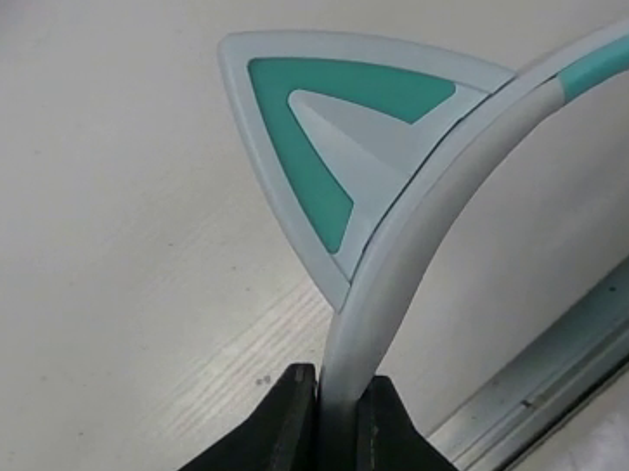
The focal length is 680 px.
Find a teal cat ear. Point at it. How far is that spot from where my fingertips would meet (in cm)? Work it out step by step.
Where the fingertips would meet: pixel (339, 383), depth ≈ 14.9 cm
Teal cat ear: pixel (342, 115), depth ≈ 12.3 cm
Forward = object depth - fingertip depth = 12.3 - 14.9 = -2.6 cm
Right of the fingertips ≈ 0.2 cm
Down from the fingertips ≈ -5.1 cm
Distance = √(forward² + right² + down²) = √((-2.6)² + 0.2² + (-5.1)²) = 5.7 cm
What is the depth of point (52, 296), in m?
0.394
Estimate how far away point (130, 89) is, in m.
0.381
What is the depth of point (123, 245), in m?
0.387
